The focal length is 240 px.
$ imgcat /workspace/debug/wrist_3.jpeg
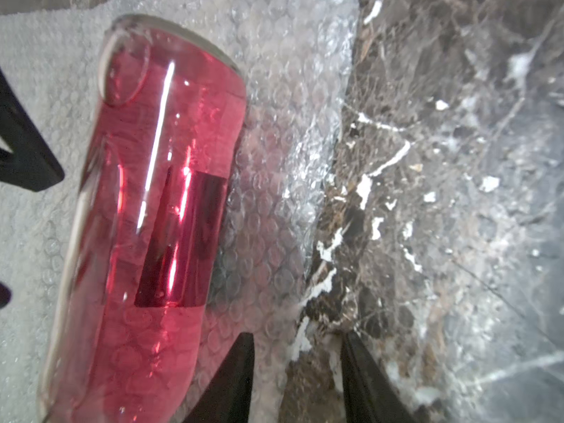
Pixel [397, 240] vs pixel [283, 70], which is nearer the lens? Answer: pixel [397, 240]
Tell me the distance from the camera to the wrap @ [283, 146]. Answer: around 11.4 cm
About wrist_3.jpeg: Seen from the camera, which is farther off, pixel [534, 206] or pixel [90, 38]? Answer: pixel [90, 38]
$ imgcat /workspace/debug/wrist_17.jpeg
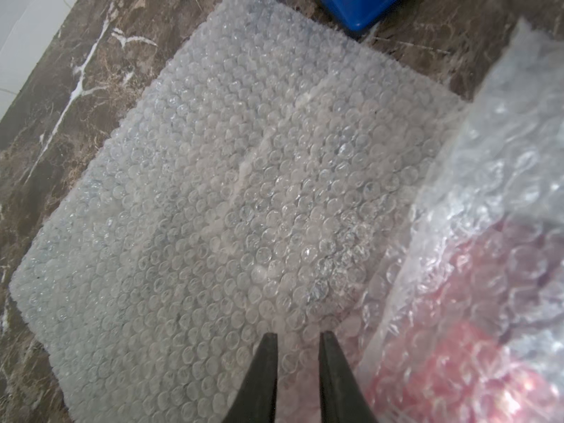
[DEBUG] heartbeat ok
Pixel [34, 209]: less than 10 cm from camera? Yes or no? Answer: no
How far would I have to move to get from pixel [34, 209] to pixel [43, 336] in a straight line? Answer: around 11.1 cm
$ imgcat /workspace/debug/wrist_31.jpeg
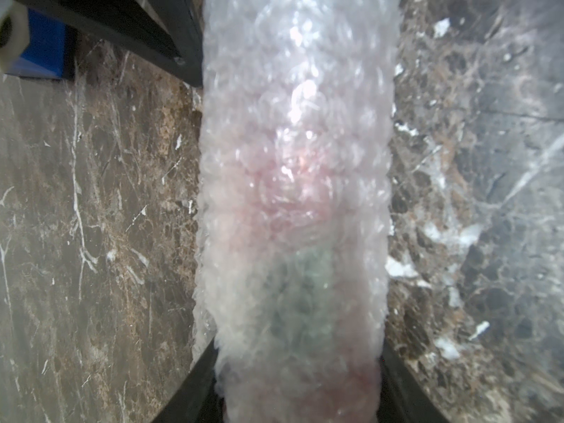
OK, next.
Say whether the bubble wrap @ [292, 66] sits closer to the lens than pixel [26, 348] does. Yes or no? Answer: yes
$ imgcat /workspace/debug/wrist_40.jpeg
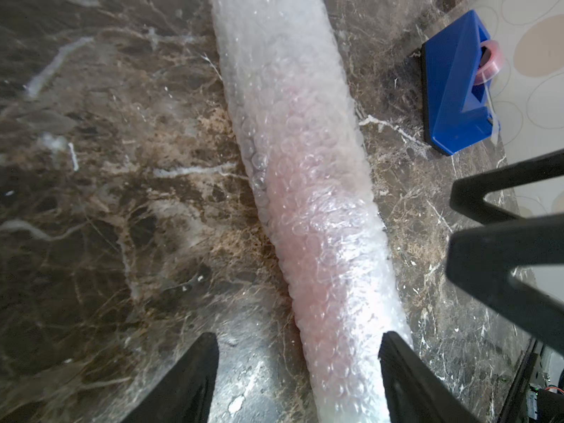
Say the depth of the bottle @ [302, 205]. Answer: around 12.6 cm
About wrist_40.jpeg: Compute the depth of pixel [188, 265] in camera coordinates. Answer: around 13.4 cm
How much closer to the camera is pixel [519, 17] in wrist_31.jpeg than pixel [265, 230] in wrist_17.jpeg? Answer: 7.6 cm
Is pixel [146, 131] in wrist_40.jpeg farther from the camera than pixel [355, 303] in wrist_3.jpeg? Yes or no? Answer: yes
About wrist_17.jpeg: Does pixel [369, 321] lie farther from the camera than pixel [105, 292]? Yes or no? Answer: no
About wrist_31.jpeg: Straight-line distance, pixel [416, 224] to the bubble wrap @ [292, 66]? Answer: around 7.6 cm
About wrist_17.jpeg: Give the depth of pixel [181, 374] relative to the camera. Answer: around 15.5 cm
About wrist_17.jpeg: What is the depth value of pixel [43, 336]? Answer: around 20.1 cm
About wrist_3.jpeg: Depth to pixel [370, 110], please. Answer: around 9.9 cm
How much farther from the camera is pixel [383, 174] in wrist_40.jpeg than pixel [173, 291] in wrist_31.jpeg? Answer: 6.7 cm
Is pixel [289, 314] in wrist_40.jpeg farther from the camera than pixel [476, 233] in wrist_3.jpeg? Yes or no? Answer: yes
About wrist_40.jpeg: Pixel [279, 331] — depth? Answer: around 15.5 cm
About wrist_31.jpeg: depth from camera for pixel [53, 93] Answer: around 25.2 cm
